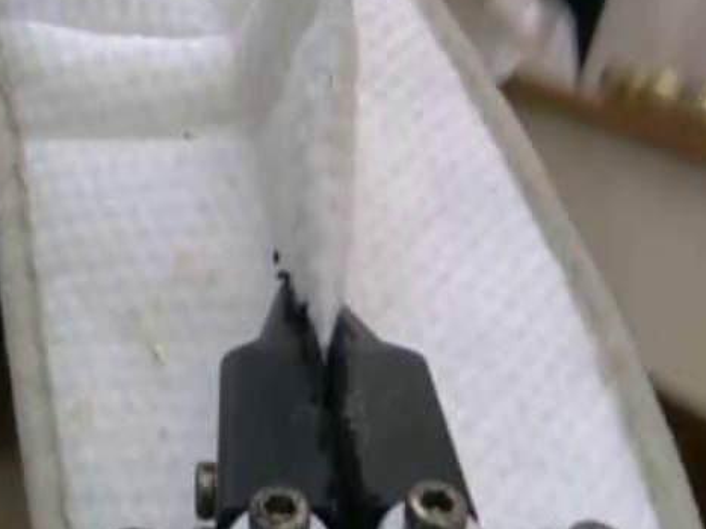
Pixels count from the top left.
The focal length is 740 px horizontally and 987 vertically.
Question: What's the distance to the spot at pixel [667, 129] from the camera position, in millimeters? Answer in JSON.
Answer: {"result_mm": 660}

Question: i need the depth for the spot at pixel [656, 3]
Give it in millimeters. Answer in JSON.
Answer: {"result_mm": 1071}

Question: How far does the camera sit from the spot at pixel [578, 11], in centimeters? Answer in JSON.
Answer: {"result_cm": 111.1}

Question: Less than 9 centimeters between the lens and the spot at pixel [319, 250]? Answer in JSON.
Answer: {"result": false}

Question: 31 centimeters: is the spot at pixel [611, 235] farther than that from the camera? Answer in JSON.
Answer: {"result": true}

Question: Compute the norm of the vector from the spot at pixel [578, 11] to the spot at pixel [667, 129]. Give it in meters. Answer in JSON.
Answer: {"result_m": 0.490}

